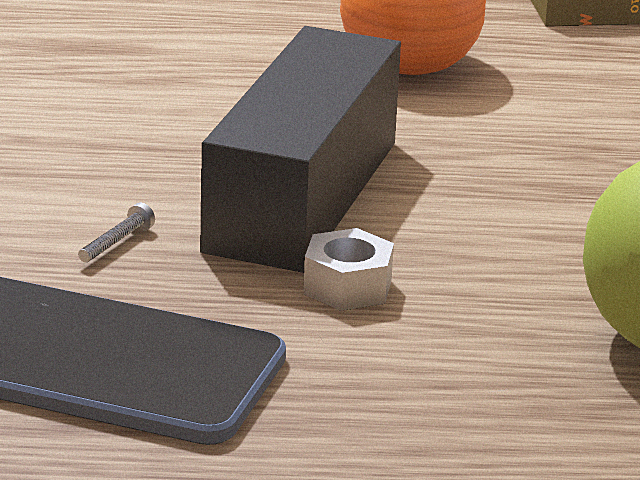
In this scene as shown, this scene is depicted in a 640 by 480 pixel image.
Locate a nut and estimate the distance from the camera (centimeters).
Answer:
(348,269), 87.3 centimeters

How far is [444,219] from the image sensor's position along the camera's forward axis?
0.95 metres

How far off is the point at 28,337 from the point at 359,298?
12.9cm

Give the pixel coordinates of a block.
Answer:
(298,147)

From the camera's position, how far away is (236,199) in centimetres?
89.9

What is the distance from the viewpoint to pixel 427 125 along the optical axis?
102.9cm

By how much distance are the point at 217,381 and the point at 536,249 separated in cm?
17.5

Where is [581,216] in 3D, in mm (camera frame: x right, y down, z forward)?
(109, -10, 956)

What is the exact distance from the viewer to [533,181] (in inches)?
38.71

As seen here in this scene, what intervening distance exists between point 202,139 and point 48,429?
0.786 feet

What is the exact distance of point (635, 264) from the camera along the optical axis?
82.0 centimetres

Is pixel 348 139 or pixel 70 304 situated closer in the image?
pixel 70 304

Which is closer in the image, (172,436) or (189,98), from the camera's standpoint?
(172,436)

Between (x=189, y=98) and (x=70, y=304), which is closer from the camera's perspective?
(x=70, y=304)

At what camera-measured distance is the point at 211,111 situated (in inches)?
40.67

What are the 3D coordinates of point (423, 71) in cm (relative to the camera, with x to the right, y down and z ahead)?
(4.8, -7.8, 106.2)

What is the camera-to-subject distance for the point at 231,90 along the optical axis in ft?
3.46

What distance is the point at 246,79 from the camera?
1.06 metres

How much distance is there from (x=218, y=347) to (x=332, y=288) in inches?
2.46
